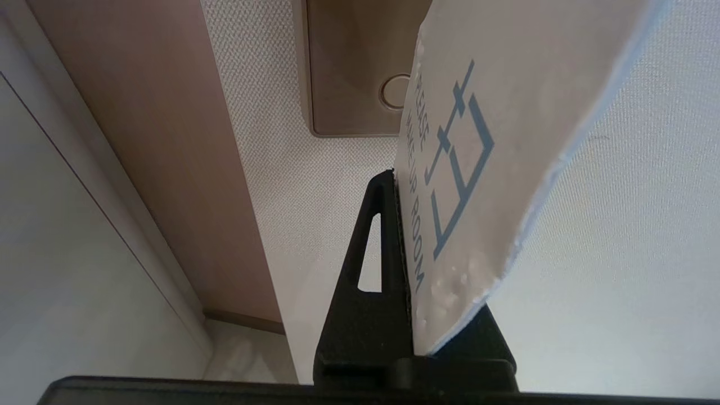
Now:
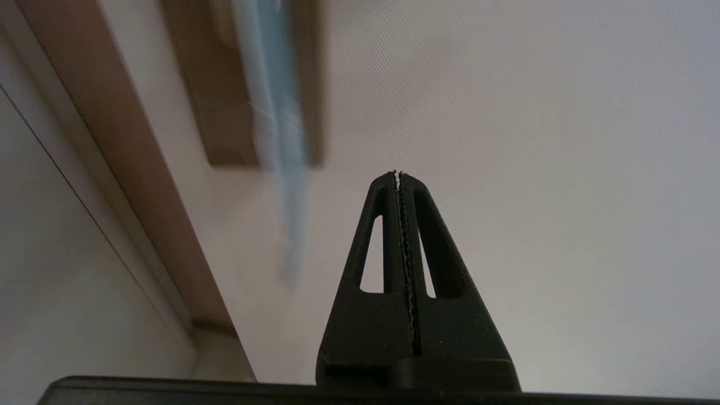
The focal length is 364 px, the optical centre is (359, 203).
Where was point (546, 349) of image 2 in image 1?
[659, 343]
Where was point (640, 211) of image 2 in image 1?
out of view
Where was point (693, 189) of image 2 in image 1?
out of view
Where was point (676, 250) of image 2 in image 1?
out of view
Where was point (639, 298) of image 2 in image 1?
out of view
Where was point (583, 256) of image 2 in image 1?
out of view
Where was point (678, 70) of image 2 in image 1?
out of view
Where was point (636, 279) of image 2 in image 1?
out of view
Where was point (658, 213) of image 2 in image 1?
out of view
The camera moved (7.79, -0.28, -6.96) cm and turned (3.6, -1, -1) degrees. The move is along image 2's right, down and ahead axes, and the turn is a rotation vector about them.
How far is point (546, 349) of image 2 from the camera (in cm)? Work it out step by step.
In image 1: (659, 343)
Lens distortion: small
Without the rotation = (659, 343) rotated by (-3.6, 1, 1) degrees = (676, 378)
Shift in x = 676 − 546 = 130 px
Pixels from centre = 676 − 359 = 317 px
Depth = (focal length × move right − pixels from centre × move ahead) ÷ shift = (364 × 7.79 − 317 × (-6.96)) ÷ 130 = (2835.56 − (-2206.32)) ÷ 130 = 5041.88 ÷ 130 = 38.8 cm
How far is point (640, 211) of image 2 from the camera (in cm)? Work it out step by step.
In image 1: out of view, so can't triangulate
Depth by eye ≈ 22.5 cm
